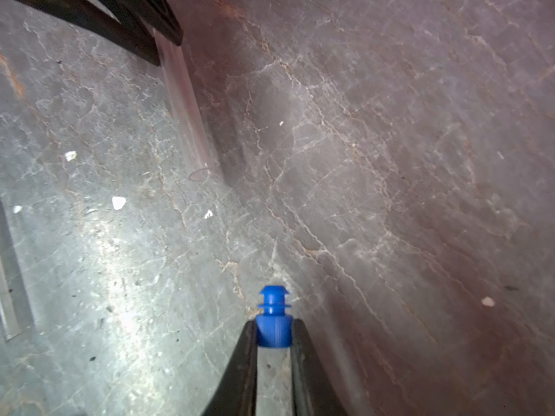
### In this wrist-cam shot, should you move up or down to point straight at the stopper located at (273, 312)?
up

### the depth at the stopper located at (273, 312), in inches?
approx. 4 inches

